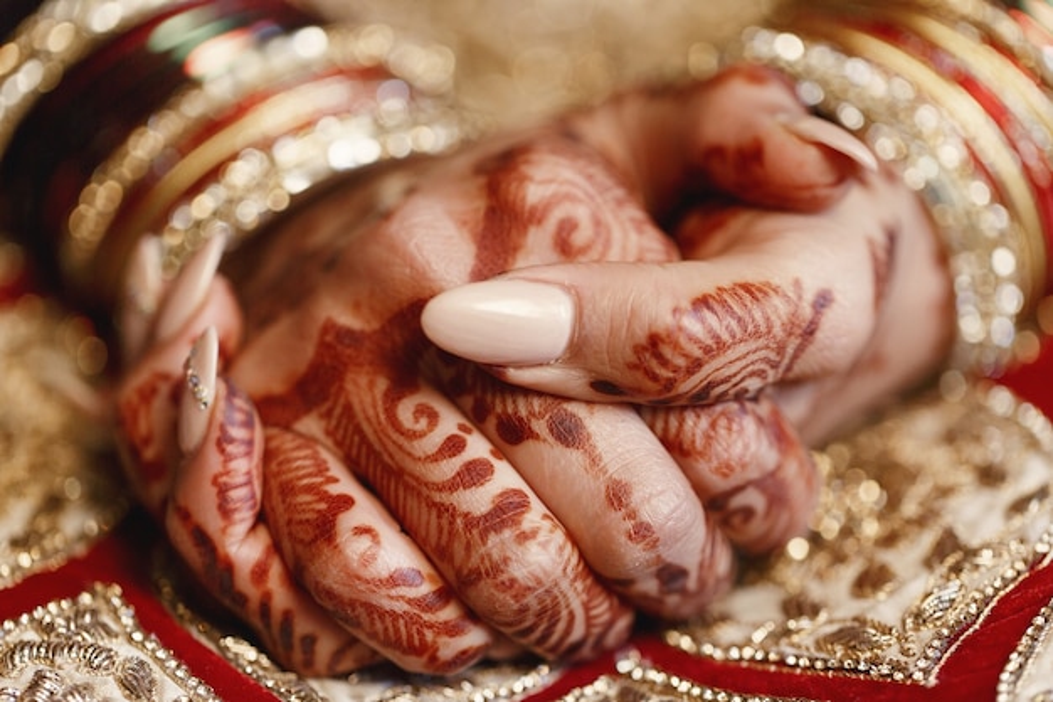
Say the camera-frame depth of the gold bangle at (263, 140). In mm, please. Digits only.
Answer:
271
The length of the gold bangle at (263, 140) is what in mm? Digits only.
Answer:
64
